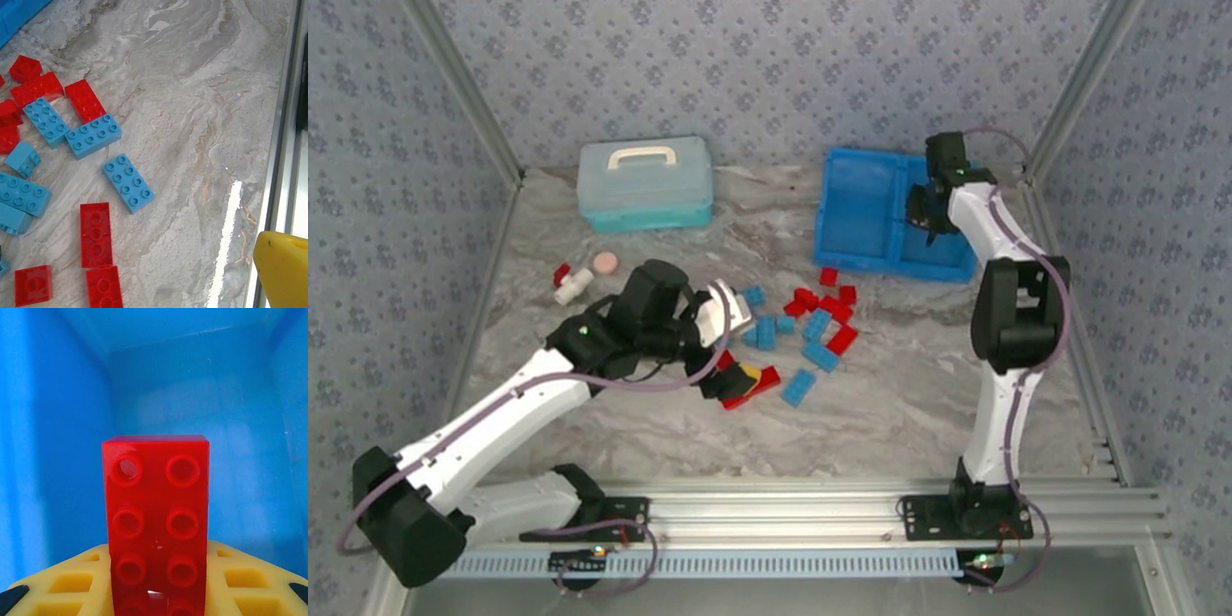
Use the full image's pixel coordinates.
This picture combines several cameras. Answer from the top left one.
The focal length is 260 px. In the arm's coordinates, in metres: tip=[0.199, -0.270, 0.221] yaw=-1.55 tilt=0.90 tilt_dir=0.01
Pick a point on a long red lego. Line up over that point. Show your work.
Long red lego: pixel (95, 232)
Spot straight below the gripper: (123, 266)
Offset right in the picture ≈ -0.029 m
Offset up in the picture ≈ 0.032 m
Picture right, in the arm's axes = (cos(yaw), sin(yaw)) = (cos(-1.55), sin(-1.55)) = (0.021, -1.000)
Picture up, in the arm's axes = (-sin(yaw), cos(yaw)) = (1.000, 0.021)
Move = offset right × picture right + offset up × picture up = -0.029 × (0.021, -1.000) + 0.032 × (1.000, 0.021) = (0.031, 0.030) m
New position = tip + move = (0.199, -0.270) + (0.031, 0.030) = (0.230, -0.240) m
Length of the move = √(0.031² + 0.030²) = 0.043 m
Lined up before the move (within 0.02 m)? 0.043 ≥ 0.02, so no
